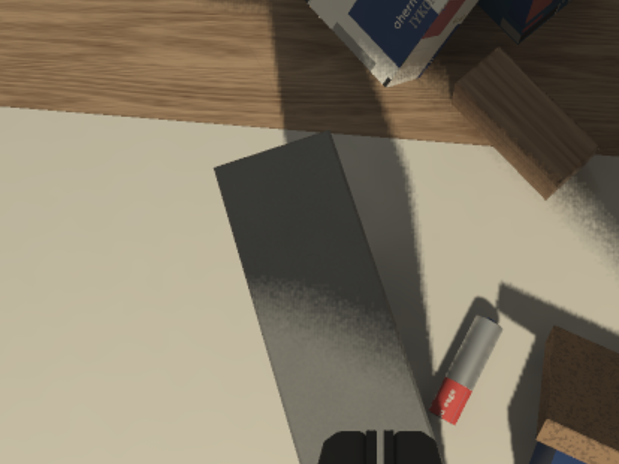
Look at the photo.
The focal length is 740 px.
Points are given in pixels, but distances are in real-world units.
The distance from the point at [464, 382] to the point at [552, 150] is 11.6 centimetres.
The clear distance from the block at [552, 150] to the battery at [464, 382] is 6.7 centimetres.
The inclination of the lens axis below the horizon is 76 deg.
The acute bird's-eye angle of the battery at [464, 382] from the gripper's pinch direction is 61 deg.
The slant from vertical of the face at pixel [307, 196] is 90 deg.
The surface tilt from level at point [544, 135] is 0 deg.
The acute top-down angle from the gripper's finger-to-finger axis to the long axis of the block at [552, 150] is 49 deg.
